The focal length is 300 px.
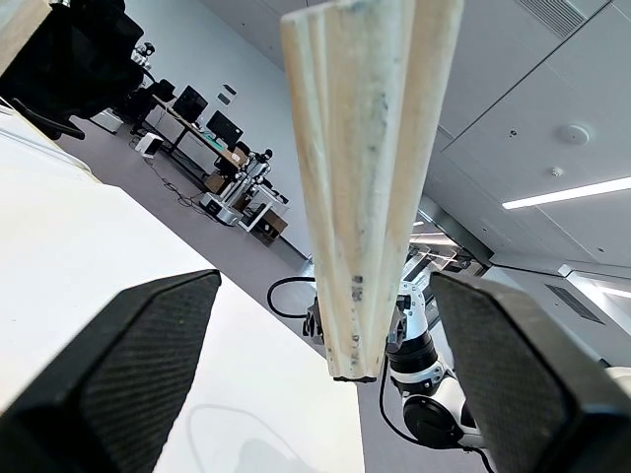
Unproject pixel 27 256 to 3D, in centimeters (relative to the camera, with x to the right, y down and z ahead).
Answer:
(-32.3, -0.1, 32.6)

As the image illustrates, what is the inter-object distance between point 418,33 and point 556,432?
0.287 feet

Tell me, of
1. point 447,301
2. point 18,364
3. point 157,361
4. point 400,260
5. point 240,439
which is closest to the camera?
point 157,361

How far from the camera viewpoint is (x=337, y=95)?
0.266 feet

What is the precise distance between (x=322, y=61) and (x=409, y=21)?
0.022m

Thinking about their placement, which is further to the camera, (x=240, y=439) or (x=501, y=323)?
(x=240, y=439)

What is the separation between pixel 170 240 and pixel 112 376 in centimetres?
64.3

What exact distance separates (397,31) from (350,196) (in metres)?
0.043

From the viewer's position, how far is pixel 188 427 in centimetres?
29.8

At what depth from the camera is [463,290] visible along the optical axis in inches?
3.10

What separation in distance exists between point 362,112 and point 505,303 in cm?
6.0

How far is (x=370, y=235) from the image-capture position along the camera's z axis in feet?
0.335

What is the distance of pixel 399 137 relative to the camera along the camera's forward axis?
8.7 cm

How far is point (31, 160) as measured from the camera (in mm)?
504

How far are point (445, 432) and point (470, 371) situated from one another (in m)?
0.350

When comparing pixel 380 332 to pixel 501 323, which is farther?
pixel 380 332

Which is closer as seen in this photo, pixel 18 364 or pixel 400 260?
pixel 400 260

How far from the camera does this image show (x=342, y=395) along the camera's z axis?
59.3cm

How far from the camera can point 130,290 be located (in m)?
0.069

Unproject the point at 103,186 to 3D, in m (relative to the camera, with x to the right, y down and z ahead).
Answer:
(-0.454, -0.148, 0.622)

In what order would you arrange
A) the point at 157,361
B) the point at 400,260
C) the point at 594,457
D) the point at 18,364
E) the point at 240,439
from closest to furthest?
the point at 594,457
the point at 157,361
the point at 400,260
the point at 18,364
the point at 240,439

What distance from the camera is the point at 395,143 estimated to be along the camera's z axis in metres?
0.088

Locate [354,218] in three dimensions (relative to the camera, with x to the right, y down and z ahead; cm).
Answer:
(1.1, -1.3, 9.9)
